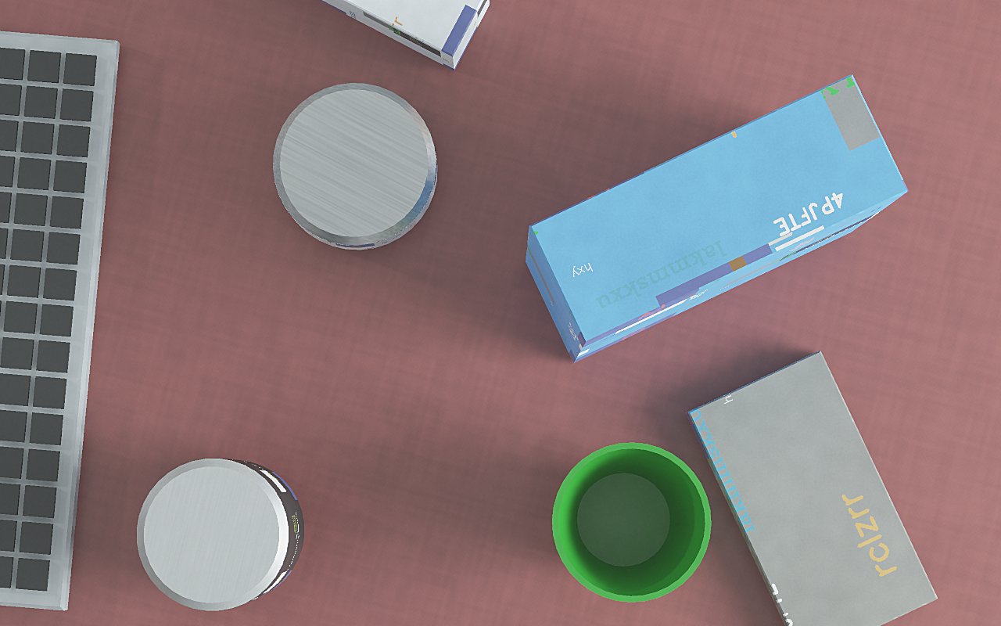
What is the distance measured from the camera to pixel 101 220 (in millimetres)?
1371

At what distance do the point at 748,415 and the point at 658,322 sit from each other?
0.069 meters

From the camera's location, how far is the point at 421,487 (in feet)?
4.499

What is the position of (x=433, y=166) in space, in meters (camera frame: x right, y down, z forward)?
(-0.035, -0.076, 1.350)

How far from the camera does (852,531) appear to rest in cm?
134.9

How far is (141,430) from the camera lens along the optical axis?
137.3cm

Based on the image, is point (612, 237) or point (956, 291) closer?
point (612, 237)

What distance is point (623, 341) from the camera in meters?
1.376

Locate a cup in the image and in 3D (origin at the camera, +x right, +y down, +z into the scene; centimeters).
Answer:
(631, 522), at (6.9, 11.0, 136.6)

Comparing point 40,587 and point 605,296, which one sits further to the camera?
point 40,587

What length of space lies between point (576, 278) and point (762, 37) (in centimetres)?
26.5

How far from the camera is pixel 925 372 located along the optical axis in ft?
4.511

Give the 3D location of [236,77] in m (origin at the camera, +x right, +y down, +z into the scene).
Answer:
(-0.141, -0.125, 1.386)

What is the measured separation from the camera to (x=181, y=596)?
125.9 cm

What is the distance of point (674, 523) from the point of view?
135.3 centimetres

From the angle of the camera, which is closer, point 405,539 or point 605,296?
point 605,296

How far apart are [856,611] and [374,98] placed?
1.198 feet

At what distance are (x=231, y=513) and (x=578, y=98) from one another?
0.300 metres
